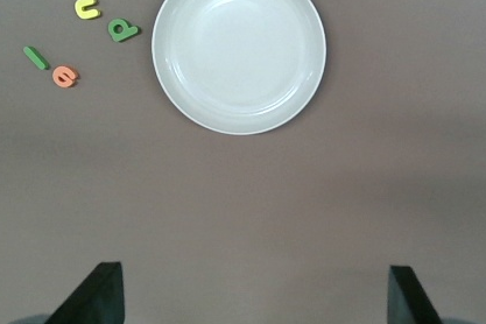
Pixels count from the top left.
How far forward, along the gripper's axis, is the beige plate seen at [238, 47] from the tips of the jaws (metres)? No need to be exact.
Still 0.38 metres.
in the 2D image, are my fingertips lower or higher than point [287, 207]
The fingertips are lower in the 2D image.
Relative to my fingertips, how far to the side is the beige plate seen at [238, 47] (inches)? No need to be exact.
Looks like 2 inches to the left.
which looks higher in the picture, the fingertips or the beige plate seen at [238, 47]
The beige plate seen at [238, 47] is higher in the picture.
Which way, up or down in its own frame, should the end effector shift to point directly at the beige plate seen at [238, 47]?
You'd move up.
